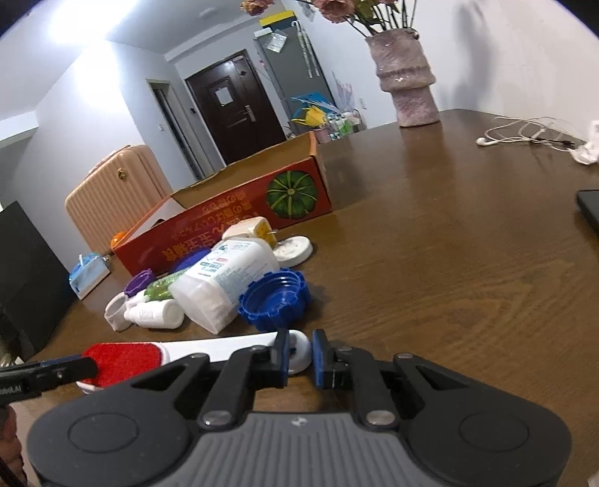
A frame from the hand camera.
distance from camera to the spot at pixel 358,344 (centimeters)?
I'd estimate 16.3 cm.
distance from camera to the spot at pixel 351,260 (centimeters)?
I'd estimate 23.3 cm.
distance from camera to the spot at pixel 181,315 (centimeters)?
I'd estimate 25.1 cm.
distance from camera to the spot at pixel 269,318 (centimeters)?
I'd estimate 18.3 cm.
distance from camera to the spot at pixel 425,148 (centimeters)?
I'd estimate 40.1 cm.
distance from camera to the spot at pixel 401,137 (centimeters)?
I'd estimate 49.4 cm.
